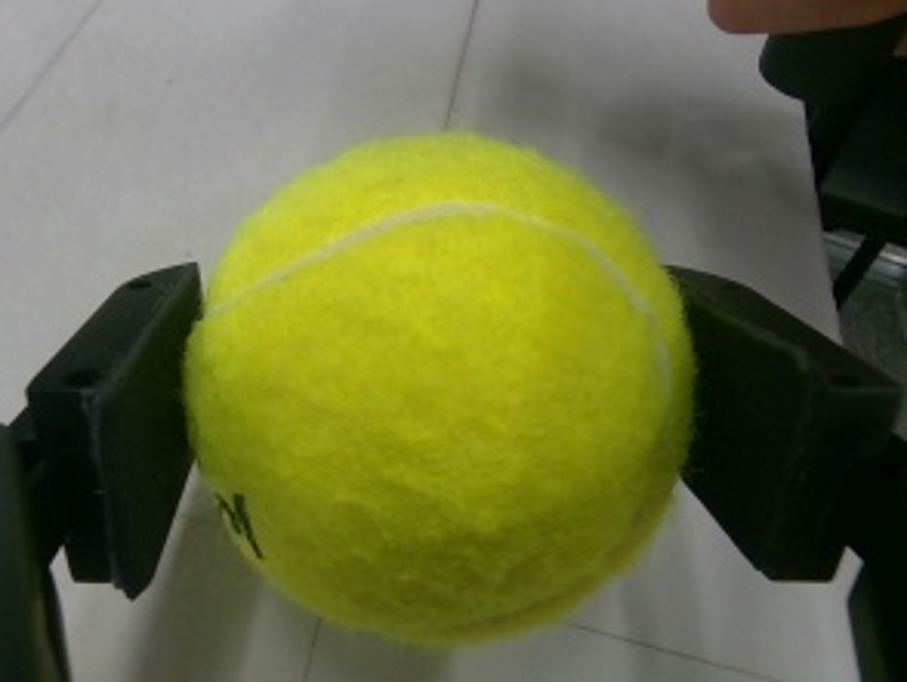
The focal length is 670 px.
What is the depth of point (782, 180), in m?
0.186
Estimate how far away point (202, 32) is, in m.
0.169
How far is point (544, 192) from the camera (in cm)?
6.3
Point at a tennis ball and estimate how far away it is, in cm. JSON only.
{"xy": [439, 362], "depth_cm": 5.3}
